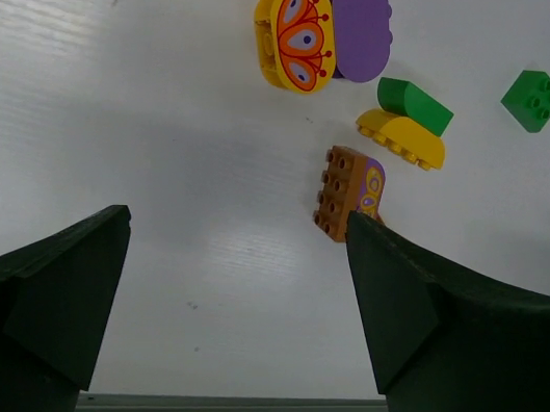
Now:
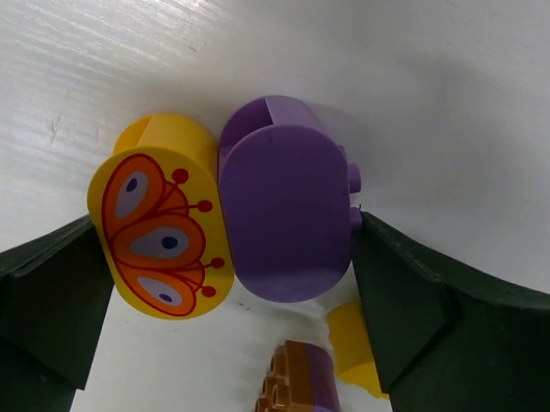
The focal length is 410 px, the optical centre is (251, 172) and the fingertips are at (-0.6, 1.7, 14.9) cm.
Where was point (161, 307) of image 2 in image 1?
[298, 84]
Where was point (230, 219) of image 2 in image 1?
[336, 26]
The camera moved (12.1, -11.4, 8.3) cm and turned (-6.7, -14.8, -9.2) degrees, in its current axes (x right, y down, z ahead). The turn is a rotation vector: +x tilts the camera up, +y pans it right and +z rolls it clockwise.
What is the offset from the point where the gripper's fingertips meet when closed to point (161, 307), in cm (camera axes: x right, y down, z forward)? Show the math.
In image 1: (298, 84)
Lens distortion: small
Corrected for the turn = (298, 84) rotated by (6.7, 14.8, 9.2) degrees = (434, 43)
Disparity in x = 434 − 161 = 273 px
Pixels from centre = 434 − 251 = 183 px
Depth = (focal length × move right − pixels from centre × move ahead) ÷ disparity = (410 × 12.1 − 183 × 8.3) ÷ 273 = (4961 − 1518.9) ÷ 273 = 3442.1 ÷ 273 = 12.6 cm
Right of the camera = (x − centre x) × depth ÷ focal length = (161 − 251) × 12.6 ÷ 410 = -2.8 cm
Down from the camera = (y − centre y) × depth ÷ focal length = (307 − 172) × 12.6 ÷ 410 = 4.1 cm
Offset = (right, down, depth) − fingertips = (-2.8, 4.1, 12.6) − (-0.6, 1.7, 14.9) = (-2.2, 2.4, -2.3) cm
Is that point where the fingertips would close? maybe
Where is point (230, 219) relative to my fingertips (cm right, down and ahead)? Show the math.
In image 1: (336, 26)
Lens distortion: small
Corrected for the turn = (336, 26) rotated by (6.7, 14.8, 9.2) degrees = (495, -22)
Disparity in x = 495 − 230 = 265 px
Pixels from centre = 495 − 251 = 244 px
Depth = (focal length × move right − pixels from centre × move ahead) ÷ disparity = (410 × 12.1 − 244 × 8.3) ÷ 265 = (4961 − 2025.2) ÷ 265 = 2935.8 ÷ 265 = 11.1 cm
Right of the camera = (x − centre x) × depth ÷ focal length = (230 − 251) × 11.1 ÷ 410 = -0.6 cm
Down from the camera = (y − centre y) × depth ÷ focal length = (219 − 172) × 11.1 ÷ 410 = 1.3 cm
Offset = (right, down, depth) − fingertips = (-0.6, 1.3, 11.1) − (-0.6, 1.7, 14.9) = (0.0, -0.4, -3.8) cm
Is that point where the fingertips would close? no
